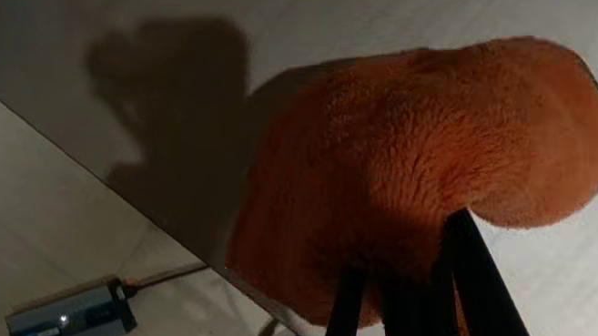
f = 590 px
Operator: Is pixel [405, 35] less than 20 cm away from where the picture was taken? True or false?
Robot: False.
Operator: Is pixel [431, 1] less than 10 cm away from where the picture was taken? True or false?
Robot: False.
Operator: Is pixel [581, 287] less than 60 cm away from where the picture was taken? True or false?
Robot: True.
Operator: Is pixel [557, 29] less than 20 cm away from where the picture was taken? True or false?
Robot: False.
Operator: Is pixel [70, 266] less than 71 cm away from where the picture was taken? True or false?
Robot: False.
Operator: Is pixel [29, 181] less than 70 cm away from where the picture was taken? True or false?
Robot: False.
